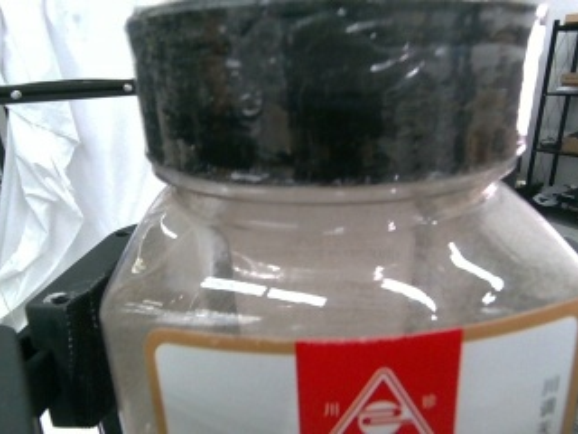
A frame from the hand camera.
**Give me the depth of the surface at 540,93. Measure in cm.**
around 259.5 cm

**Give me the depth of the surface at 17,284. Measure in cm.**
around 151.5 cm

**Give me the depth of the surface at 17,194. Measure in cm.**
around 146.2 cm

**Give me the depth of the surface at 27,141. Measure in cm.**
around 144.0 cm

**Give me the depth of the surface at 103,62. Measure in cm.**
around 159.4 cm

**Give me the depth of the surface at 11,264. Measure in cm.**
around 149.0 cm

